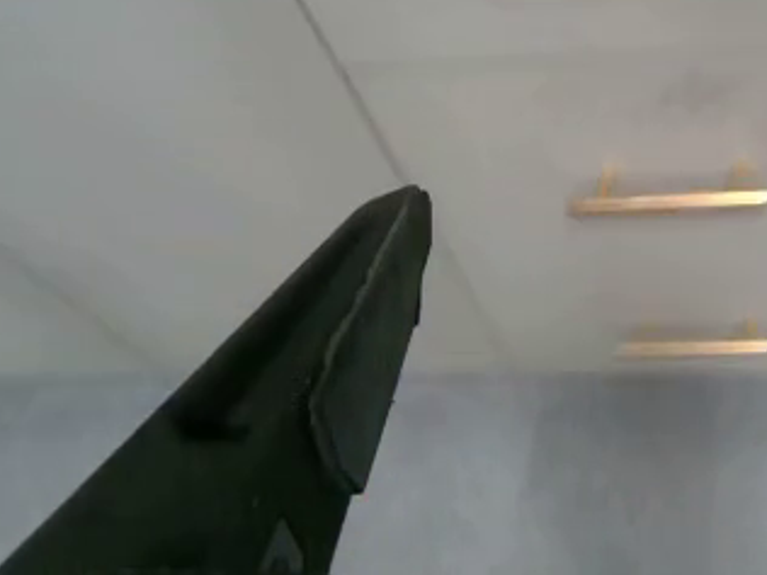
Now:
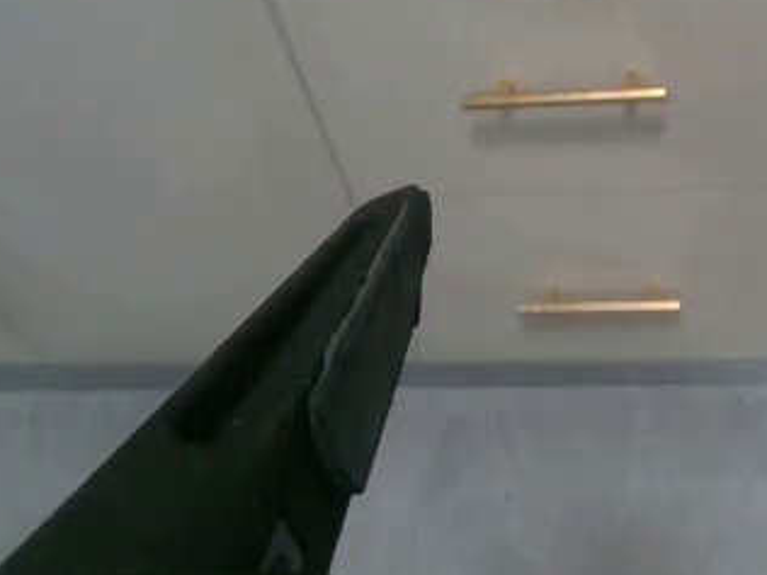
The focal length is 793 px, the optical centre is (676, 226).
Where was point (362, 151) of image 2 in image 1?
[459, 231]
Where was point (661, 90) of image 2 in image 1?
[763, 182]
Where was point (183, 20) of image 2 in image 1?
[277, 138]
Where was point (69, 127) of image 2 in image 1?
[169, 220]
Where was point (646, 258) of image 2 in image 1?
[737, 300]
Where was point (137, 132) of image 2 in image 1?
[236, 222]
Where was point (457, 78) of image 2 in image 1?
[555, 174]
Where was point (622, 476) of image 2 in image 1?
[711, 472]
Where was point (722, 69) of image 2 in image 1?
out of view
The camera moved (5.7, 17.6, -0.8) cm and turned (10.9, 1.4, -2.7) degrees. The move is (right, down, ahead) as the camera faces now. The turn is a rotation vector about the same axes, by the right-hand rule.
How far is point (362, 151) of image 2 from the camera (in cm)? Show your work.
Match in image 1: (459, 231)
Lens distortion: small
With the camera's turn undone = (459, 231) rotated by (-10.9, -1.4, 2.7) degrees = (430, 373)
Shift in y = 373 - 151 = 222 px
Pixels from centre = 373 - 226 = 147 px
Depth = (focal length * move down - pixels from centre * move ahead) / shift = (793 * 17.6 - 147 * (-0.8)) / 222 = (13956.8 - (-117.6)) / 222 = 14074.4 / 222 = 63.4 cm
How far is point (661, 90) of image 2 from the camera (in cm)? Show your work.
Match in image 1: (763, 182)
Lens distortion: small
With the camera's turn undone = (763, 182) rotated by (-10.9, -1.4, 2.7) degrees = (742, 337)
Shift in y = 337 - 90 = 247 px
Pixels from centre = 337 - 226 = 111 px
Depth = (focal length * move down - pixels from centre * move ahead) / shift = (793 * 17.6 - 111 * (-0.8)) / 247 = (13956.8 - (-88.8)) / 247 = 14045.6 / 247 = 56.9 cm
